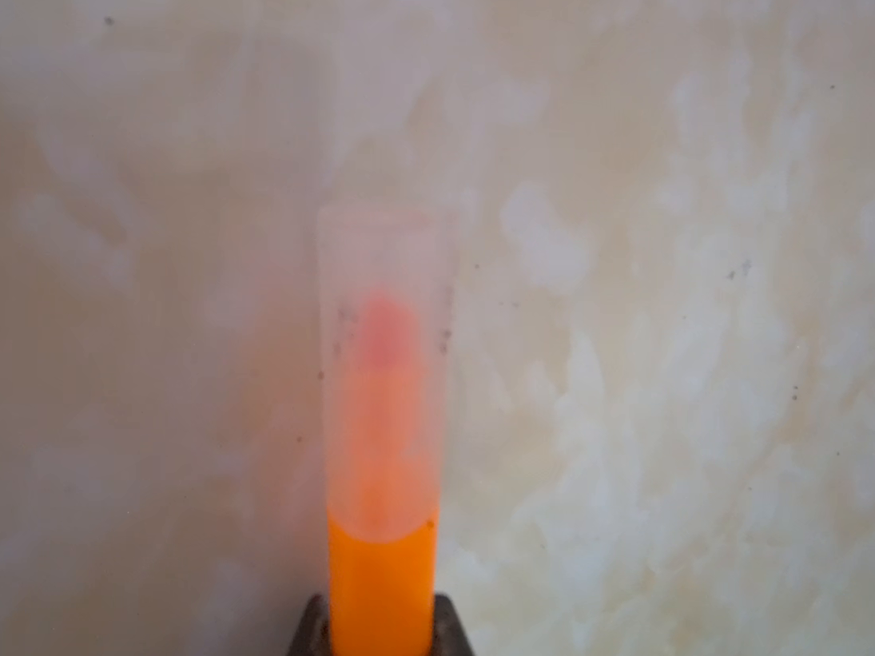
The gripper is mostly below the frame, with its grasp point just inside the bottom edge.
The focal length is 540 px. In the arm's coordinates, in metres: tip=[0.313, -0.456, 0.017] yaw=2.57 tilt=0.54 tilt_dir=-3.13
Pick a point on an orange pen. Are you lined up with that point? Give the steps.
Orange pen: pixel (392, 631)
Going straight down, the gripper lands at: (370, 630)
Offset right in the image ≈ -0.005 m, ignoring height (the point only appears right of the landing spot because of the viewpoint)
Offset up in the image ≈ 0.013 m
Image right, in the arm's axes = (cos(yaw), sin(yaw)) = (cos(2.57), sin(2.57)) = (-0.841, 0.541)
Image up, in the arm's axes = (-sin(yaw), cos(yaw)) = (-0.541, -0.841)
Move = offset right × image right + offset up × image up = -0.005 × (-0.841, 0.541) + 0.013 × (-0.541, -0.841) = (-0.003, -0.014) m
Goal = tip + move = (0.313, -0.456) + (-0.003, -0.014) = (0.310, -0.470) m
Length of the move = √((-0.003)² + (-0.014)²) = 0.014 m
Lined up (within 0.02 m)? 0.014 < 0.02, so yes
